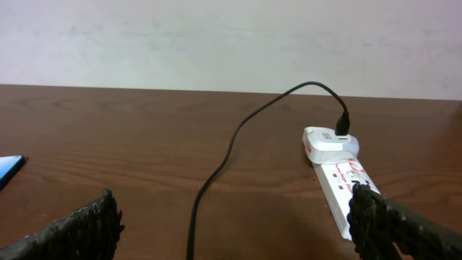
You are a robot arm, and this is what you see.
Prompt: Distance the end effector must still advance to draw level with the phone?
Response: Something like 227 millimetres.

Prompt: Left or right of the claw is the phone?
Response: My answer: left.

